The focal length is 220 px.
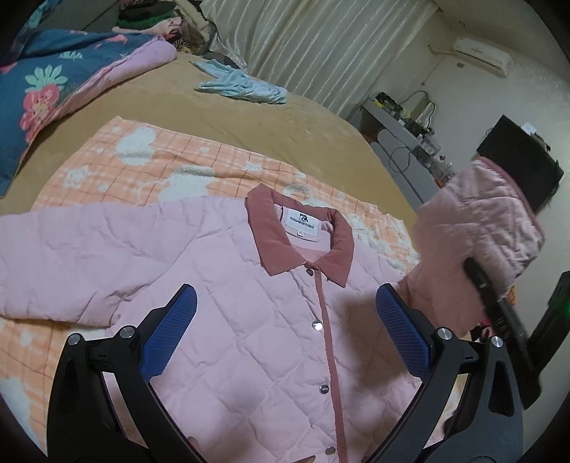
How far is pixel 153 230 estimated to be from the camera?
0.263 metres

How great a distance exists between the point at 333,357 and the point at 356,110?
287.2 centimetres

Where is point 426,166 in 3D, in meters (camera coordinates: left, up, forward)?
(-1.366, 0.585, 1.736)

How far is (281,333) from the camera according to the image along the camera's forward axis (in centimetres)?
26.8

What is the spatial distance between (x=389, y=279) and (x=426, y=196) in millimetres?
1363

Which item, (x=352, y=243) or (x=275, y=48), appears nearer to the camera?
(x=352, y=243)

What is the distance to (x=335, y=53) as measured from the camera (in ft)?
6.071

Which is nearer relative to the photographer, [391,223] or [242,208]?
[242,208]

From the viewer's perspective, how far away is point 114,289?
0.595 feet

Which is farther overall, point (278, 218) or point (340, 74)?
point (340, 74)

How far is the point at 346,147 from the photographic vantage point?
987 millimetres

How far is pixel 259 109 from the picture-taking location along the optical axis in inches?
31.90

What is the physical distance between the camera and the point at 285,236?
0.373 metres

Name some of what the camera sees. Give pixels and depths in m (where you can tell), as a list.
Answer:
- orange blanket [185,160]: 0.414 m
- floral quilt [43,89]
- light-blue garment [242,86]: 0.822 m

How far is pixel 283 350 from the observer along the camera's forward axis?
253mm

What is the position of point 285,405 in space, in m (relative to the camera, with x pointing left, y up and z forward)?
(-0.001, -0.214, 0.198)

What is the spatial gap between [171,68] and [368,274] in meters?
1.205

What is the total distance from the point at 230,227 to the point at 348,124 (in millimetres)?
1459
